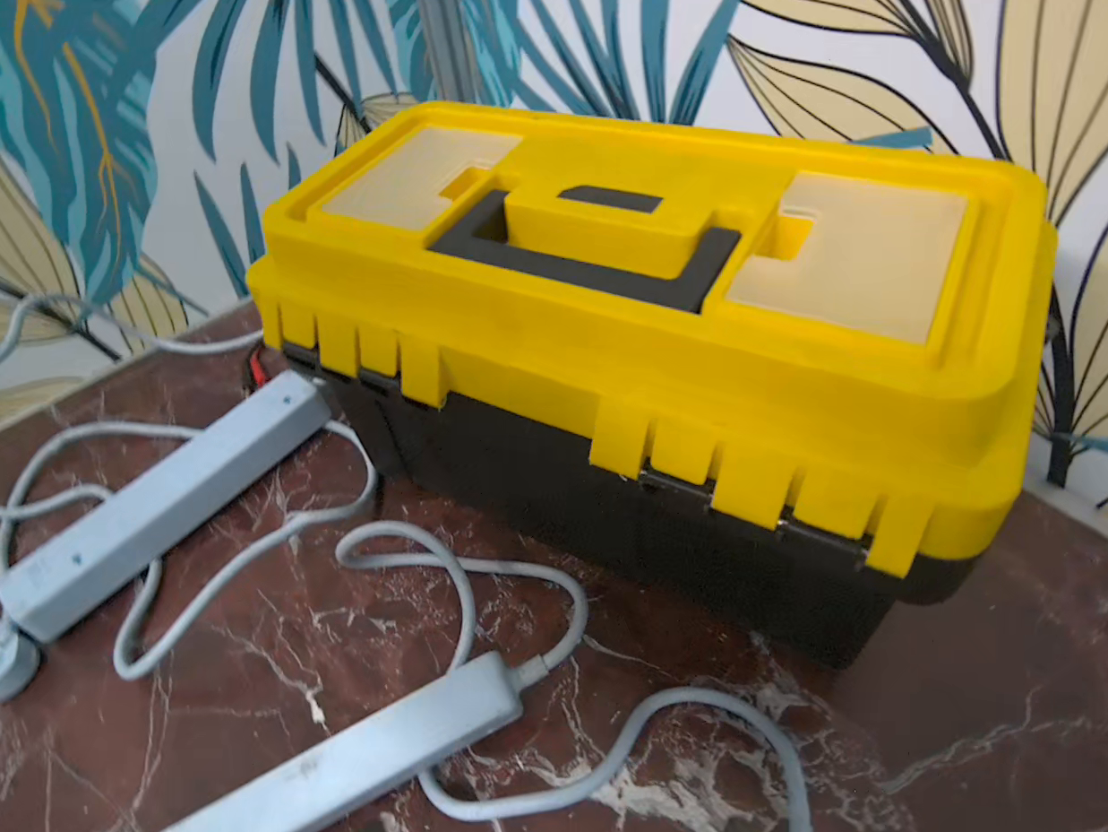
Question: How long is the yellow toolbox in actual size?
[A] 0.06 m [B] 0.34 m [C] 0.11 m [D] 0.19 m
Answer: [B]

